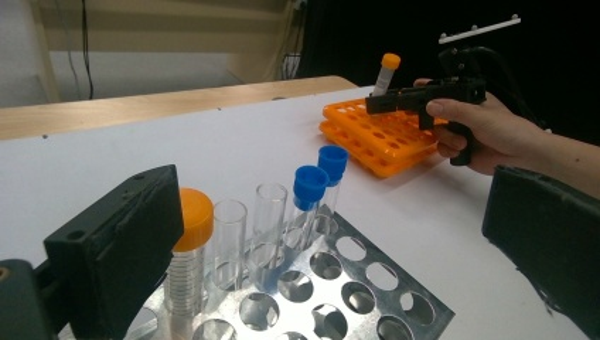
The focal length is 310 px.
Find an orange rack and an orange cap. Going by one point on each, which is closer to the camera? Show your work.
Orange rack: pixel (384, 140), depth ≈ 37.4 cm
Orange cap: pixel (197, 203), depth ≈ 10.7 cm
Compare the depths: 10.7 < 37.4
Closer to the camera: orange cap
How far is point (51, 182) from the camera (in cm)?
26.3
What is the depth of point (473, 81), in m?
0.347
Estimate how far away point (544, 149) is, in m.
0.323
